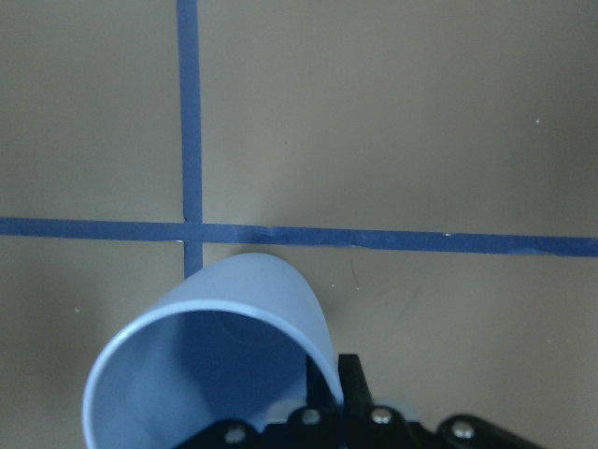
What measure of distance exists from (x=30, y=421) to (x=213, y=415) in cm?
14.8

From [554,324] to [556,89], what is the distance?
0.115 m

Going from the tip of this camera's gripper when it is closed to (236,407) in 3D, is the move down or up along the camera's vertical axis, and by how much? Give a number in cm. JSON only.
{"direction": "down", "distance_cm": 1.9}

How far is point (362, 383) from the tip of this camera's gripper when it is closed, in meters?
0.028

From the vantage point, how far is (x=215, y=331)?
0.707ft

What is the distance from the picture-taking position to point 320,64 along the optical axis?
0.203m

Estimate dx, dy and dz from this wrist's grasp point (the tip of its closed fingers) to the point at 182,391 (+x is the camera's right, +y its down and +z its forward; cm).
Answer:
(-6.0, 0.9, 1.5)

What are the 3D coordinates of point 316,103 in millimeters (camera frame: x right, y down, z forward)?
(6, -56, 206)

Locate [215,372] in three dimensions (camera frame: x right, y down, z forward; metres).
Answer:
(-0.041, 0.069, 0.196)

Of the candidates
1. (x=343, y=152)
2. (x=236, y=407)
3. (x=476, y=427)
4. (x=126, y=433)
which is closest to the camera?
(x=476, y=427)

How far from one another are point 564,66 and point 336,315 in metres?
0.159

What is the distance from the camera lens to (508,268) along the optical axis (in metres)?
0.214

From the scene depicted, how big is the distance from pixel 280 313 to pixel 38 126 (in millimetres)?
174

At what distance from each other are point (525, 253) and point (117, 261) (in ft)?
0.684

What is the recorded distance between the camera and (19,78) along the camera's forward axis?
0.706ft

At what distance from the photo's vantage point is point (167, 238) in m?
0.224

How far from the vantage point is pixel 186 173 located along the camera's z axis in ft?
0.713

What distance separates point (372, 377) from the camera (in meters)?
0.229

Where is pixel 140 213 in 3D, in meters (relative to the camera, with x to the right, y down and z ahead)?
(-0.085, -0.004, 0.223)

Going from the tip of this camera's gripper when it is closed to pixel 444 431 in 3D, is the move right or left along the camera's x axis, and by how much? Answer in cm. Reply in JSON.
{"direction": "right", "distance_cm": 2.3}

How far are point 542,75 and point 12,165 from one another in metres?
0.265

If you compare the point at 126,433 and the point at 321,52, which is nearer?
the point at 126,433

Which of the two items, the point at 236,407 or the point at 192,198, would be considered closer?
the point at 236,407

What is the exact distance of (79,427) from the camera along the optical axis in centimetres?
24.9

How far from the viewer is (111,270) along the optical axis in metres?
0.230

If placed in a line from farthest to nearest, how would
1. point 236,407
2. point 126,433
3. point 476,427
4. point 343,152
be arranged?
point 343,152 > point 236,407 > point 126,433 > point 476,427
